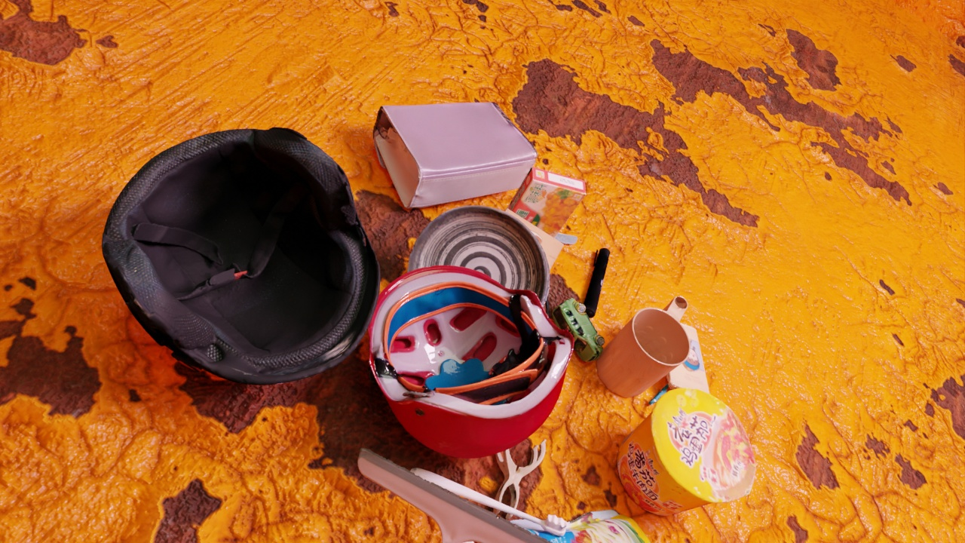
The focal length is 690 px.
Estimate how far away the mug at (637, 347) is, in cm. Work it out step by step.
Endpoints: (676, 319), (610, 390)
Physical size ≈ 13.0 cm
Size in the image = sqrt((676 - 610)^2 + (390 - 319)^2) = 97 px
Depth = focal length * physical size / size in the image = 690 * 13.0 / 97 = 92.5 cm
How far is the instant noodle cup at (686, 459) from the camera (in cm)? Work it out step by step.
Endpoints: (617, 461), (755, 460)
Physical size ≈ 16.6 cm
Size in the image = sqrt((755 - 617)^2 + (461 - 460)^2) = 138 px
Depth = focal length * physical size / size in the image = 690 * 16.6 / 138 = 83.0 cm
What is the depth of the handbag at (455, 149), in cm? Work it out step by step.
Endpoints: (378, 157), (536, 151)
Physical size ≈ 23.1 cm
Size in the image = sqrt((536 - 378)^2 + (157 - 151)^2) = 158 px
Depth = focal length * physical size / size in the image = 690 * 23.1 / 158 = 100.9 cm
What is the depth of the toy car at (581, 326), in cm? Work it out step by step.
Endpoints: (562, 302), (597, 358)
Physical size ≈ 8.9 cm
Size in the image = sqrt((597 - 562)^2 + (358 - 302)^2) = 66 px
Depth = focal length * physical size / size in the image = 690 * 8.9 / 66 = 93.0 cm
